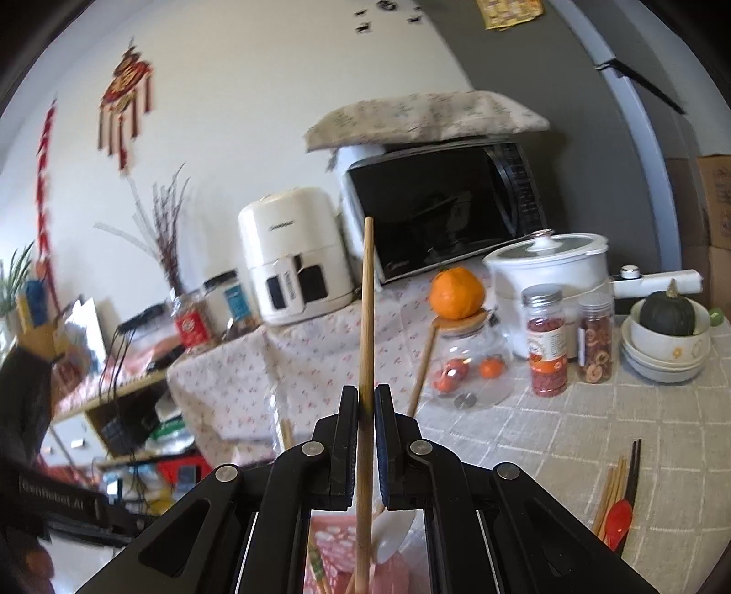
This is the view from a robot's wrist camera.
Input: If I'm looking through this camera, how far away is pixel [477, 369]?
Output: 17.4 inches.
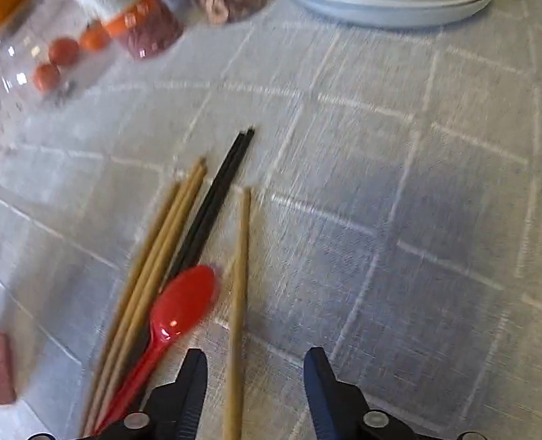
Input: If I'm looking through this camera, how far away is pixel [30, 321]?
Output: 8.5 inches.
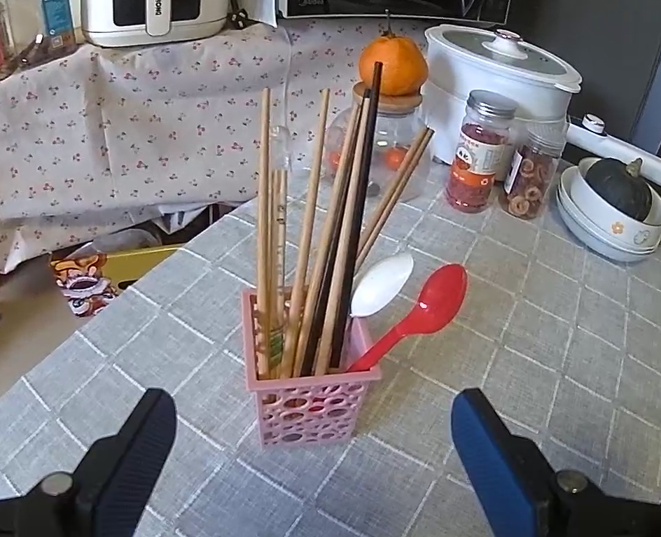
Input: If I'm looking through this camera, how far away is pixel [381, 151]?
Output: 22.8 inches.
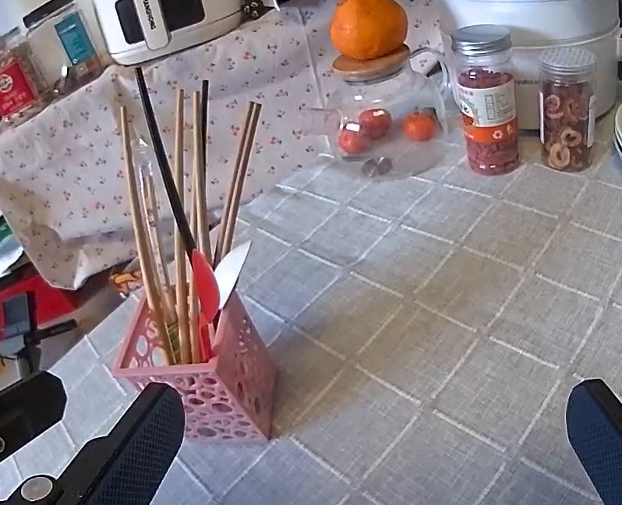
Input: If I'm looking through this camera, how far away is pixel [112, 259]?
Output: 31.3 inches.
